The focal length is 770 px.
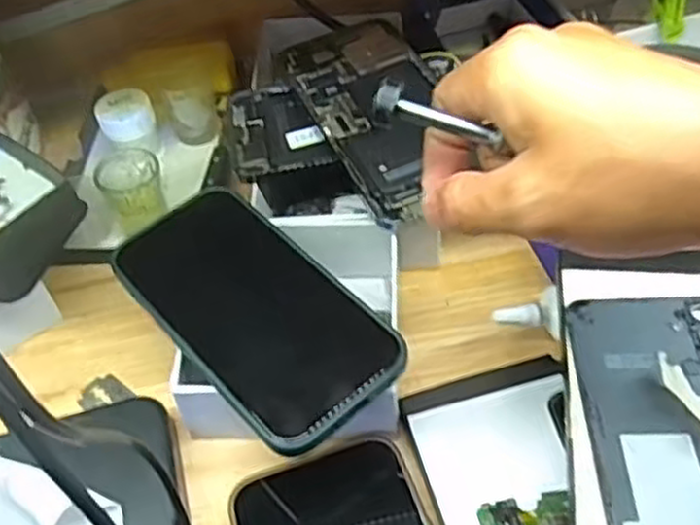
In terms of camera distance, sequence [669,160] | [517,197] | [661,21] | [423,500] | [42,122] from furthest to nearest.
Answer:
[42,122] > [661,21] > [423,500] > [517,197] > [669,160]

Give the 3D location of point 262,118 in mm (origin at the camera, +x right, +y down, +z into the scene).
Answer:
(-51, -84, 449)

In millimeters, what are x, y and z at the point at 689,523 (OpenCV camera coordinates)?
(134, 103, 304)

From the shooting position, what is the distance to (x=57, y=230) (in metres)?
0.416

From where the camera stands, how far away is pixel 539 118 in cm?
23.5

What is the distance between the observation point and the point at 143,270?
14.68 inches

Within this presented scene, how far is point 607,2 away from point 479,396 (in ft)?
1.127

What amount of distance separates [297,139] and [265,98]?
4.5 cm

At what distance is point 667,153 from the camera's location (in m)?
0.216

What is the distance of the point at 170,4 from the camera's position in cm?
56.2

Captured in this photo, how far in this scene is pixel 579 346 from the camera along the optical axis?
1.182 feet

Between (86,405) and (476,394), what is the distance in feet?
0.656

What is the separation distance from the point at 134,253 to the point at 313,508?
421 mm

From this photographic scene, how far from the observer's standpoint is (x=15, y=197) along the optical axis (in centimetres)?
42.3

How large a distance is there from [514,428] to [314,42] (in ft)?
0.852

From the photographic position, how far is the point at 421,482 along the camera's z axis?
0.342 metres

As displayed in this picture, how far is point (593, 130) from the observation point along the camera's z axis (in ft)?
0.740

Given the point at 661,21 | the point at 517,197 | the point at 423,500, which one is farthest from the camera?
the point at 661,21

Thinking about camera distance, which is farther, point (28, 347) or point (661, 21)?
point (661, 21)

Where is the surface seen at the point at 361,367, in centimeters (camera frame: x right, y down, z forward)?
(0.5, 4.5, 33.2)

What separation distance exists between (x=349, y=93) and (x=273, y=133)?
0.049 meters

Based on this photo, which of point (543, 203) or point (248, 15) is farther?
point (248, 15)

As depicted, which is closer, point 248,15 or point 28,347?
point 28,347
